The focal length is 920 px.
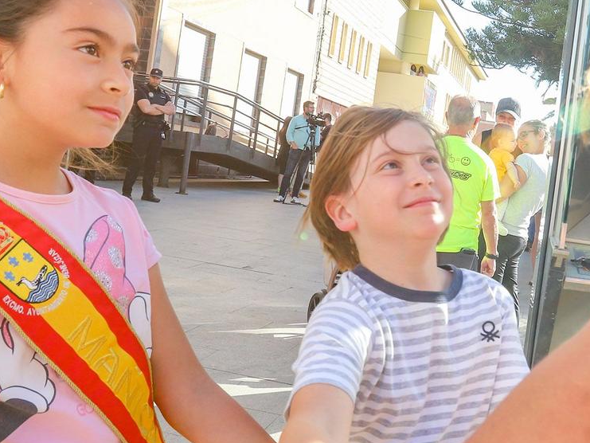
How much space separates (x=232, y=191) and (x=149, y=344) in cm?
1834

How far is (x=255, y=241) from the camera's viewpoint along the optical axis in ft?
38.9

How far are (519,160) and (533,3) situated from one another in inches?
364

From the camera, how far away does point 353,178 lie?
211 cm

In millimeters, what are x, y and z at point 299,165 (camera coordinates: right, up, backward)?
(144, 1107, -18183)

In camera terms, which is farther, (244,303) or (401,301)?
(244,303)

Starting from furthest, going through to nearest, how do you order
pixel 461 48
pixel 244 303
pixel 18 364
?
pixel 461 48 → pixel 244 303 → pixel 18 364

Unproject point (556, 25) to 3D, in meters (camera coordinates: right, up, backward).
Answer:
(4.49, 3.39, -15.24)

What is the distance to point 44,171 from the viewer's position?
1.83 m

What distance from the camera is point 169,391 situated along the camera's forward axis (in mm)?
1855

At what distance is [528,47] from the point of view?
52.5ft

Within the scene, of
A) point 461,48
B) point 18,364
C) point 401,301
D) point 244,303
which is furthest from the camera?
point 461,48

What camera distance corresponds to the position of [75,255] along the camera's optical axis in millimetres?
1668

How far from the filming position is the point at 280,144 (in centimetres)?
2153

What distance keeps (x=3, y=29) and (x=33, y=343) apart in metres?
0.66

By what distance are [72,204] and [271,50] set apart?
914 inches

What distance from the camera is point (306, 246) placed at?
12806 millimetres

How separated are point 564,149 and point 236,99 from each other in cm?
1934

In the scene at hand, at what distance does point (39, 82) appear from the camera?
70.9 inches

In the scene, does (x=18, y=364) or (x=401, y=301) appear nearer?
(x=18, y=364)

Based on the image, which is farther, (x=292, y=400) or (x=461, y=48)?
(x=461, y=48)

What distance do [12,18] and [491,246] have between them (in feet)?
16.7

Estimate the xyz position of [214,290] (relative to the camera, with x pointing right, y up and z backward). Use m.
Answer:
(-0.66, -0.59, -8.33)
